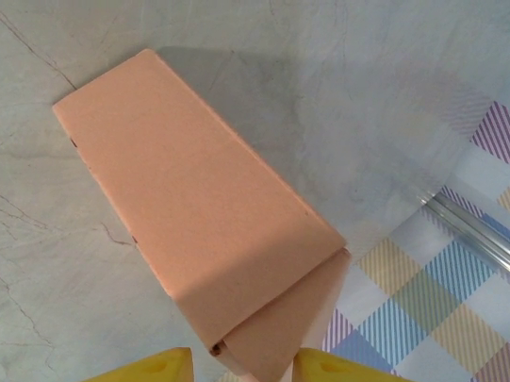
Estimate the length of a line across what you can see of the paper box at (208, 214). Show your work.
Physical span: about 4.2 cm
Edge pixels: (153, 270), (262, 160)
Span in pixels = sqrt((262 - 153)^2 + (270 - 160)^2) = 155 px
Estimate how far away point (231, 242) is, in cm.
9.3
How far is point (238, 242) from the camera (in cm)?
9.2
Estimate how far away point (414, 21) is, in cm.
23.1
